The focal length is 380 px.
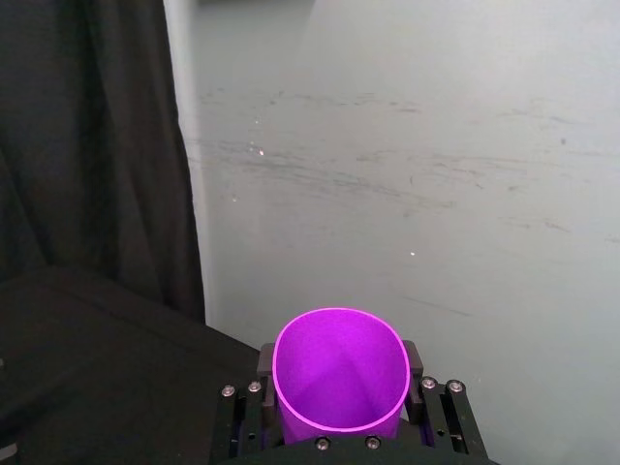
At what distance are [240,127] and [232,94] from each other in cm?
6.5

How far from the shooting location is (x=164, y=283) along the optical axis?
35.20 inches

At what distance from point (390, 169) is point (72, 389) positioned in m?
0.532

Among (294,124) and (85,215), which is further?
(85,215)

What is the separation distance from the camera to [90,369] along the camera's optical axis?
0.468 metres

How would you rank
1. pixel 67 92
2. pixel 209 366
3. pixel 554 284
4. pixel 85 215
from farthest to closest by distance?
pixel 85 215 → pixel 67 92 → pixel 554 284 → pixel 209 366

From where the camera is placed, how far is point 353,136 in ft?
2.098

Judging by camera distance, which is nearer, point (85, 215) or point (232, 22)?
point (232, 22)

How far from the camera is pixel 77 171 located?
2.326ft

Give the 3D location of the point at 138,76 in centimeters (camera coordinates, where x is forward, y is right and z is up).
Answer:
(72.0, -32.5, 29.9)

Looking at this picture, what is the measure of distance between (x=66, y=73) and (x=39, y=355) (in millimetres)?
462

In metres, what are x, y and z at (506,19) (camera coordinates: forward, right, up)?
(0.474, 0.247, 0.268)

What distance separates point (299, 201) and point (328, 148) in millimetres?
128

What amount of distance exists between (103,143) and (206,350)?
1.574 ft

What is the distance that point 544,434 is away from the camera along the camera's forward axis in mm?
640

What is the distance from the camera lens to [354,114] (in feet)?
2.056

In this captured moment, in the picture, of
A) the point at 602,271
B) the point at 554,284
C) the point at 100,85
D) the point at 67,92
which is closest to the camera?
the point at 602,271

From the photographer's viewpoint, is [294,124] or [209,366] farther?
[294,124]

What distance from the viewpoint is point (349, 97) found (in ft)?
2.035

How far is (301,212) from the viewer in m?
0.756

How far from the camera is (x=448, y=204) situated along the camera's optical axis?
59.3 centimetres

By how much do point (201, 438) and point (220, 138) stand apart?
595 mm

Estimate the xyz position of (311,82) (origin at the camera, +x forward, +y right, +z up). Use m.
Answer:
(0.647, 0.004, 0.256)
